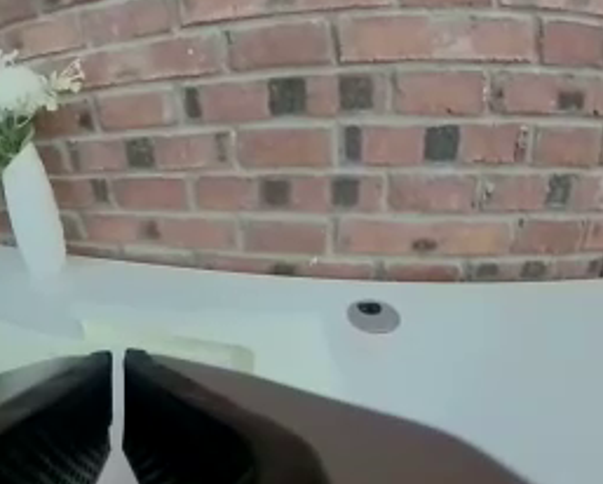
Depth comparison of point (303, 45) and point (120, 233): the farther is point (120, 233).
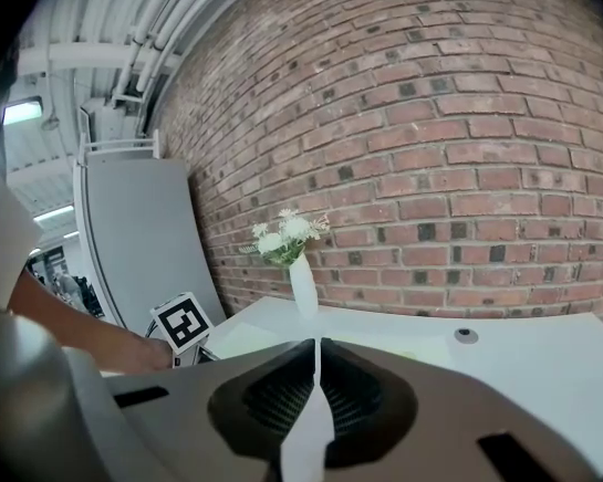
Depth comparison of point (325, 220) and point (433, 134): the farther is point (325, 220).
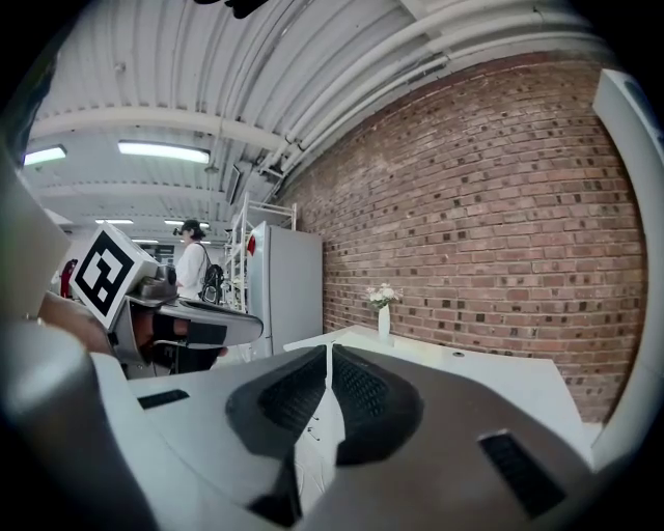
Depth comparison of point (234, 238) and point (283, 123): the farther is point (234, 238).
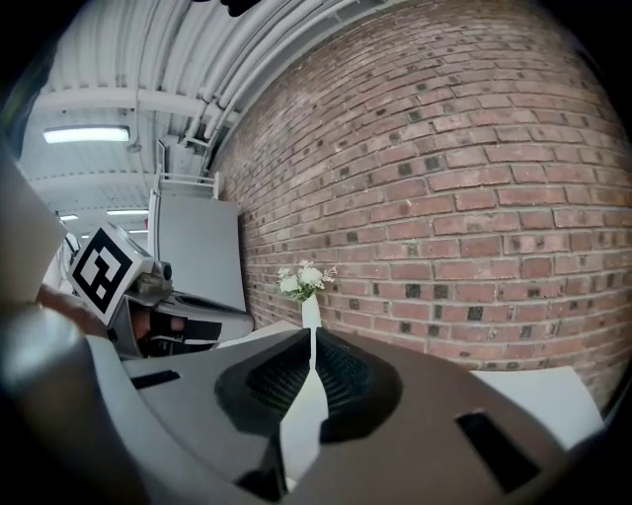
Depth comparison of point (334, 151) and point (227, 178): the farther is point (227, 178).
